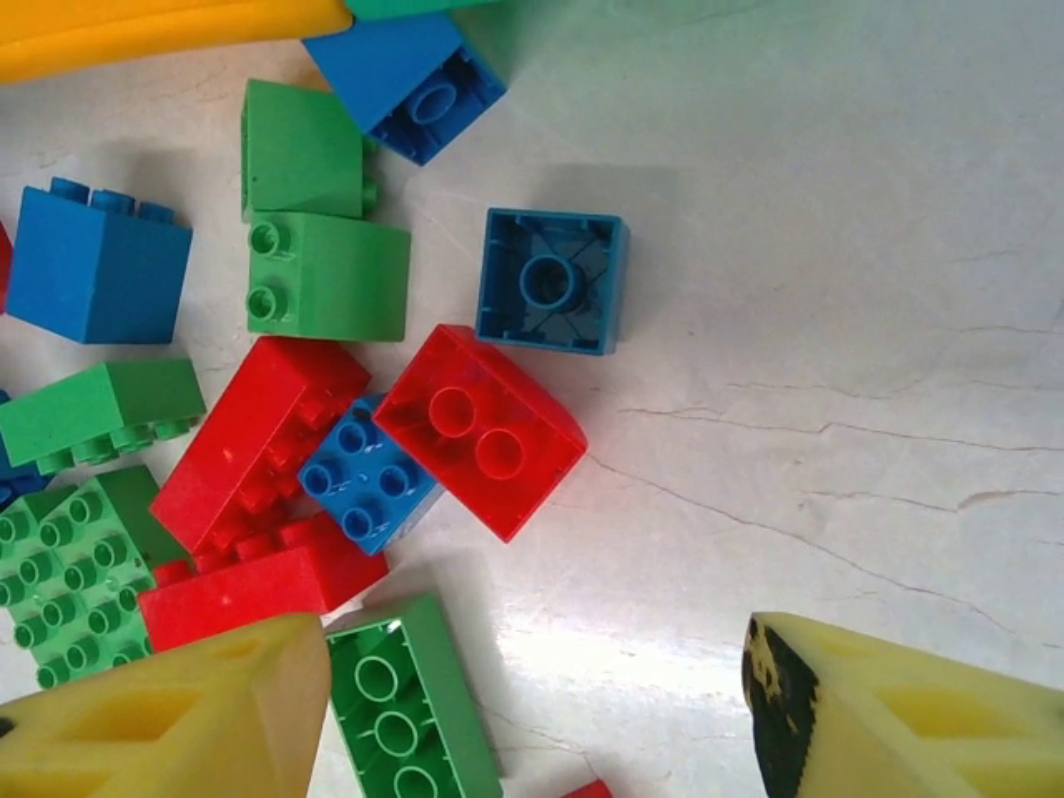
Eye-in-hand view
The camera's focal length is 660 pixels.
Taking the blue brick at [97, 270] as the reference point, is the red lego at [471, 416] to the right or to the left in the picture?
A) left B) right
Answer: B) right
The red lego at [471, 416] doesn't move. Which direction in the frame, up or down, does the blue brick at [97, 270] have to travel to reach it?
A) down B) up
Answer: A) down
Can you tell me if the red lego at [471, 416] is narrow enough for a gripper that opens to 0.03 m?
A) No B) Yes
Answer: A) No
